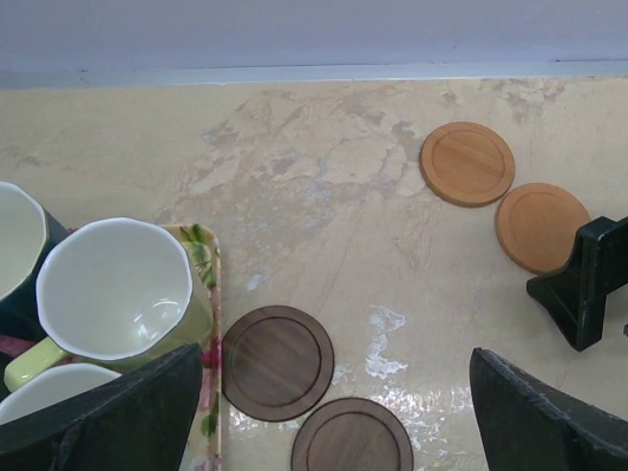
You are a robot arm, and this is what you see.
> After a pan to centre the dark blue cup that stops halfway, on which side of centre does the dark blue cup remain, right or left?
Left
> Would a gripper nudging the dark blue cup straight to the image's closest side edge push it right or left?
Left
